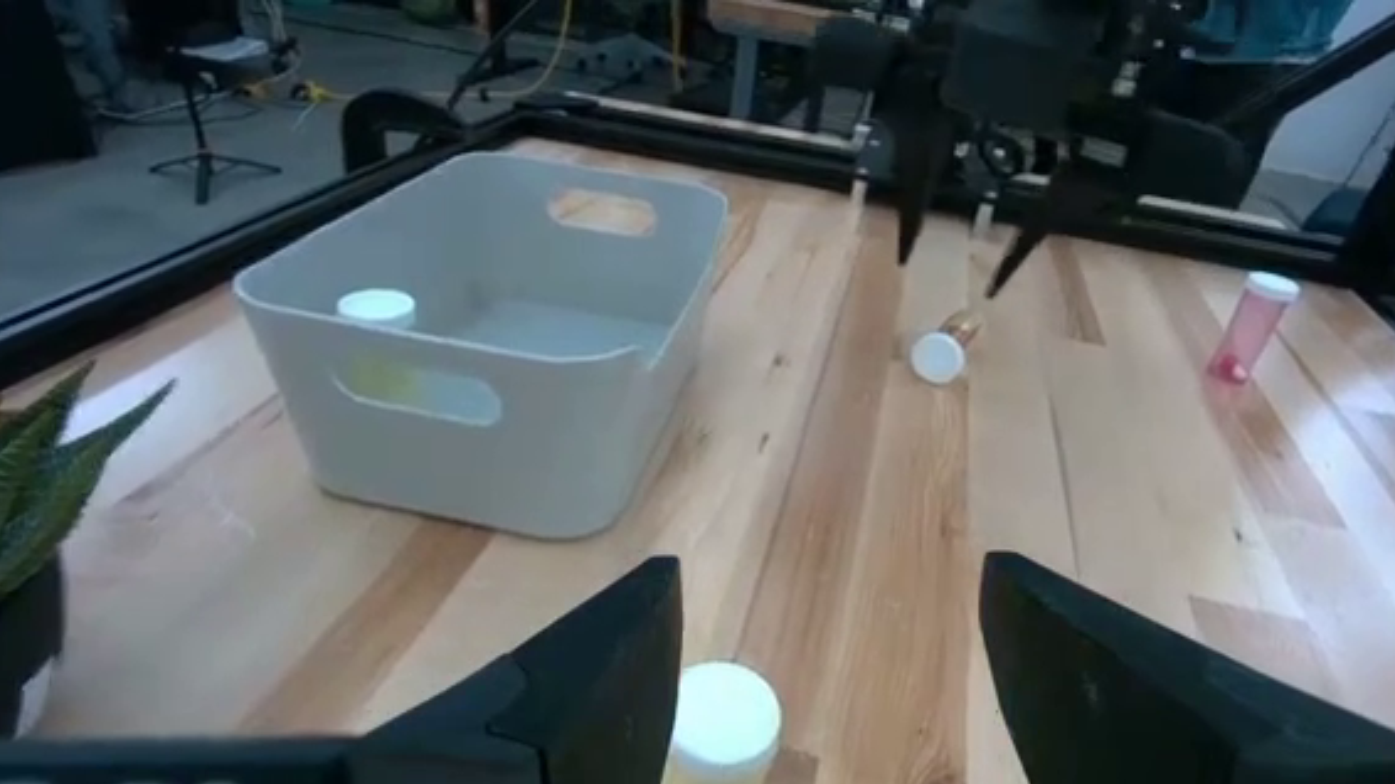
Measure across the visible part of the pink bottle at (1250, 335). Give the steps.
Actual span ≈ 6.6 cm
Edge pixels: (1230, 380), (1277, 276)
Apparent span = √((1277 - 1230)² + (380 - 276)²) = 114 px
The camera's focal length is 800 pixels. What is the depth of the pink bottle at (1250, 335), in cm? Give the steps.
Depth = focal length · actual span / apparent span = 800 · 6.6 / 114 = 46.3 cm
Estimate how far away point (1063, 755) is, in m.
0.083
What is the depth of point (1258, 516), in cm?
37.8
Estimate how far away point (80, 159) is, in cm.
286.8
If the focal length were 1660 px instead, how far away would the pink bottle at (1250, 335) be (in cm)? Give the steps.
Depth = focal length · actual span / apparent span = 1660 · 6.6 / 114 = 96.1 cm
